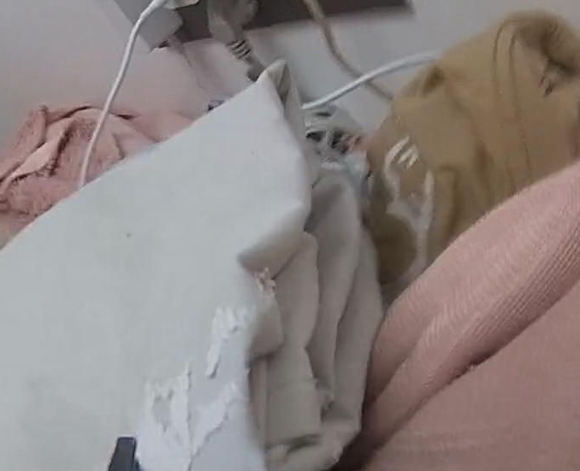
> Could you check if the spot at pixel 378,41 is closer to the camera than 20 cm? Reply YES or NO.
NO
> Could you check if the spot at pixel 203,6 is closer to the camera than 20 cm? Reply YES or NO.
NO
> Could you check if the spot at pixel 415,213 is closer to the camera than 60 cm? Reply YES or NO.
YES
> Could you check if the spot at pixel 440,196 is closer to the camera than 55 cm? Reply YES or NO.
YES
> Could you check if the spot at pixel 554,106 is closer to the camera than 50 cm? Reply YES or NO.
YES
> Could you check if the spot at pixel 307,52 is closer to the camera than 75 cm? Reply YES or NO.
YES
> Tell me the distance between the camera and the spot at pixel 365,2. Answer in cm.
37.6 cm
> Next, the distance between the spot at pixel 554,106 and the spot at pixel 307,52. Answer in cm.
23.0 cm
